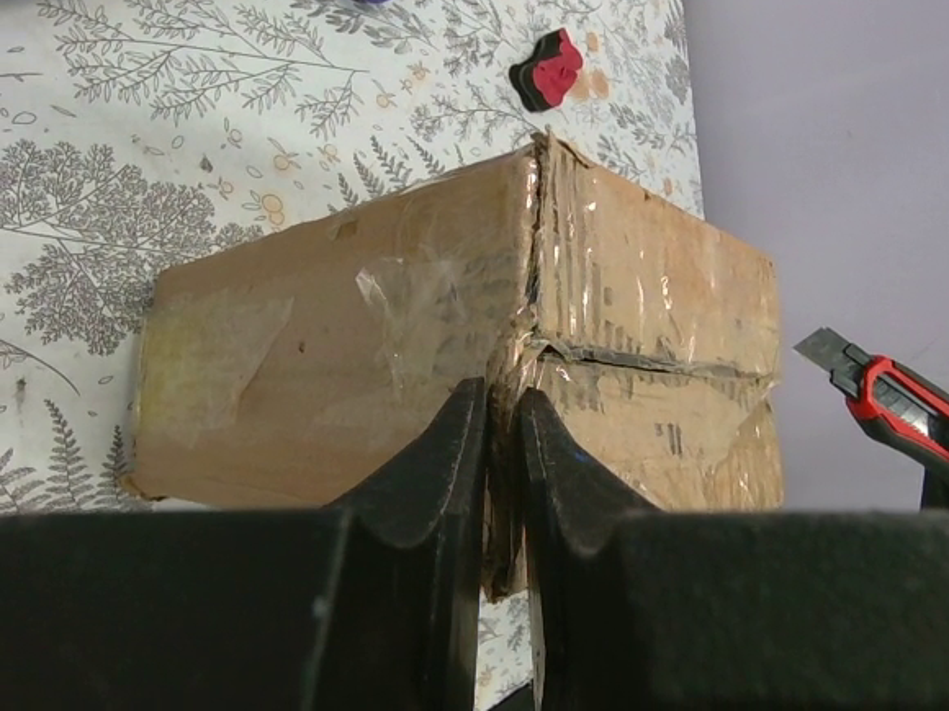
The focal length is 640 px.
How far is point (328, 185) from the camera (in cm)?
36.2
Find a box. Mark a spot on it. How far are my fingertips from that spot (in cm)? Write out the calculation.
Where the fingertips would meet: at (504, 402), depth ≈ 14.9 cm
Box: at (303, 350), depth ≈ 19.4 cm
Forward = object depth - fingertip depth = 19.4 - 14.9 = 4.5 cm
Right of the fingertips ≈ -6.1 cm
Down from the fingertips ≈ -1.0 cm
Distance = √(forward² + right² + down²) = √(4.5² + (-6.1)² + (-1.0)²) = 7.6 cm
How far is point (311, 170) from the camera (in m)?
0.354
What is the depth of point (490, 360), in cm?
14.2
